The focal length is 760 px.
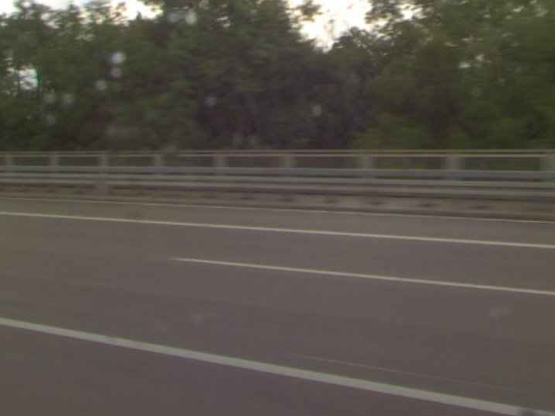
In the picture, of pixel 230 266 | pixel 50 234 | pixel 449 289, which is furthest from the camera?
pixel 50 234

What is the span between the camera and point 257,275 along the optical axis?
30.3 feet

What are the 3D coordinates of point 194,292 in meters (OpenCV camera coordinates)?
(-0.88, 0.86, 8.30)

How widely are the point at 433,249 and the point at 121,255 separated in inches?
182

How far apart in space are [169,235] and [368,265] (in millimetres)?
4735

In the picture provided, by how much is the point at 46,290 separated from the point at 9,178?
19.1m

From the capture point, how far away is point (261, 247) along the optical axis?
1200 cm

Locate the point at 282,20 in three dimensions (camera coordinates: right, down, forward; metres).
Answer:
(0.28, -9.21, 38.40)

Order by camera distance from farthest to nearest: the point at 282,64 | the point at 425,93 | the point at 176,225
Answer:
the point at 282,64 → the point at 425,93 → the point at 176,225

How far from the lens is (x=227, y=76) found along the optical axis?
33.8m

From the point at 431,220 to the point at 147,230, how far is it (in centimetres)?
594

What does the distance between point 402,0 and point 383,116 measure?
19727 mm

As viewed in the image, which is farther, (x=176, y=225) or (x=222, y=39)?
(x=222, y=39)

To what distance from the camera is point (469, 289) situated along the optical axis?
27.2 feet

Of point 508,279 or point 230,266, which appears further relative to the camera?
point 230,266

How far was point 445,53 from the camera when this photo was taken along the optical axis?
32911 mm

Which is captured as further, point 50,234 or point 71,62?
point 71,62

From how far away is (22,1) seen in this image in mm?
34643

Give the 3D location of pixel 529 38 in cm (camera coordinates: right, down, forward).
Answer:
(796, -514, 2353)

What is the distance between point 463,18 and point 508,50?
39.8 feet

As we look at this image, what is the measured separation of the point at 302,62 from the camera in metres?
36.8

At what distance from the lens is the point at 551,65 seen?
2271cm

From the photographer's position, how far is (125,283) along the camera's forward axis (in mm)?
8726
